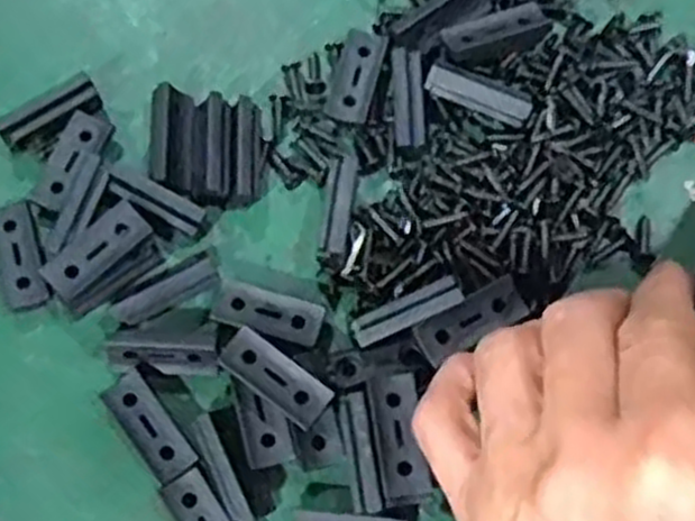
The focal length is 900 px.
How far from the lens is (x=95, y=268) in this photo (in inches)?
10.85

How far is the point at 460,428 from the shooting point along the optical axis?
0.245 m

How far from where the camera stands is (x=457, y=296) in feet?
0.879

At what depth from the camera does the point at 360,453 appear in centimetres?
26.4

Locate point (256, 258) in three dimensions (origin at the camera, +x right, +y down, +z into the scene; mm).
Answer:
(-30, -1, 294)

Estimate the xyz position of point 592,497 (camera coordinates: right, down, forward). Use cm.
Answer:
(5.4, 5.3, 20.1)

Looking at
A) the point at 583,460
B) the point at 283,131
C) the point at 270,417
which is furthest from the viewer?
the point at 283,131

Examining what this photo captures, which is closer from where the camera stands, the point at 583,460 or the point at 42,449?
the point at 583,460

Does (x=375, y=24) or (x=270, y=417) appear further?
(x=375, y=24)

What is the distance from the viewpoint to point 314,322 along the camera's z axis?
28.0cm

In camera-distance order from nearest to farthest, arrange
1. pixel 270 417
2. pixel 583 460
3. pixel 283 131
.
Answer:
pixel 583 460 < pixel 270 417 < pixel 283 131

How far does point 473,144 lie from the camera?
0.998 ft

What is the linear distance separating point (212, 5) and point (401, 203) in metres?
0.102

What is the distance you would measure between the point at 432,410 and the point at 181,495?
0.265 feet

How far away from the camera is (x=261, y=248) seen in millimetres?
295

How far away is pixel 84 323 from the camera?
0.940 ft

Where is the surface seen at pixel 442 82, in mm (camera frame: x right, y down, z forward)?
(31, -58, 293)

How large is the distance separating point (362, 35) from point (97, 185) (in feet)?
0.339

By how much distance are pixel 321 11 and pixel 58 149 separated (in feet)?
0.340

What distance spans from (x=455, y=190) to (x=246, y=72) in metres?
0.084

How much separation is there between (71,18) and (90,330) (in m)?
0.114

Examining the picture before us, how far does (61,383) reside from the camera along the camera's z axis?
0.918ft
